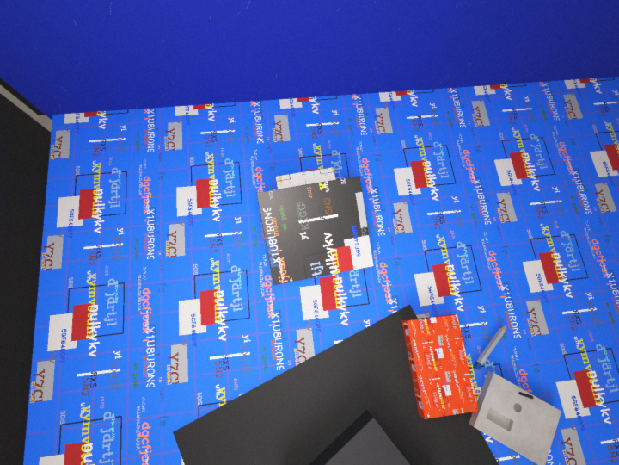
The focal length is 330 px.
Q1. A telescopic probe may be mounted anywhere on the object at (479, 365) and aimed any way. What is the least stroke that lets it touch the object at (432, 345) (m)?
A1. 0.02

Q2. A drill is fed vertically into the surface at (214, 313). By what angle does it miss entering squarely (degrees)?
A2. 0

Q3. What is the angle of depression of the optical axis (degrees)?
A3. 75

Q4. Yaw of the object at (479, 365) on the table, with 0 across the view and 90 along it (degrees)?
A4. 48

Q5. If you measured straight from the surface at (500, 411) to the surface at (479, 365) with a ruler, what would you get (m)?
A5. 0.07

